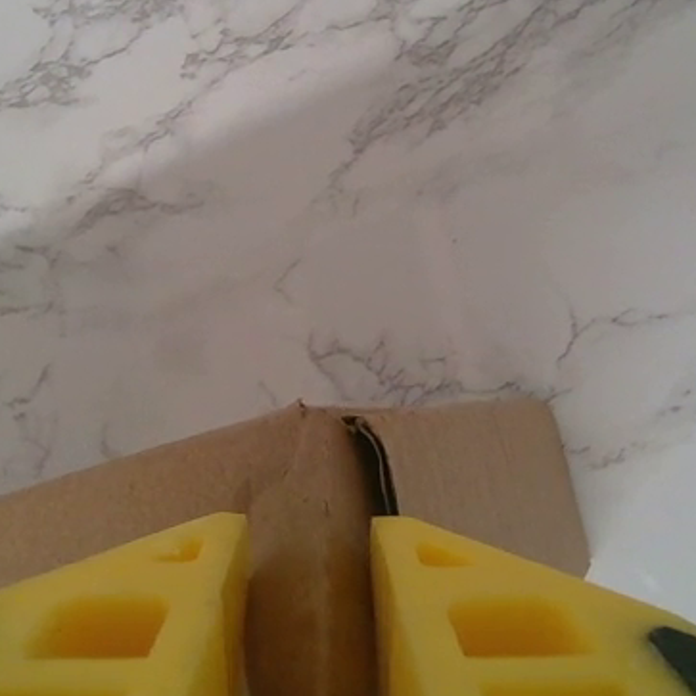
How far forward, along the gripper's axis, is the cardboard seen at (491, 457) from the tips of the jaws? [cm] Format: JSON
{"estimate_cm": 5.1}
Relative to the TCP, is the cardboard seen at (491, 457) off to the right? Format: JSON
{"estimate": true}
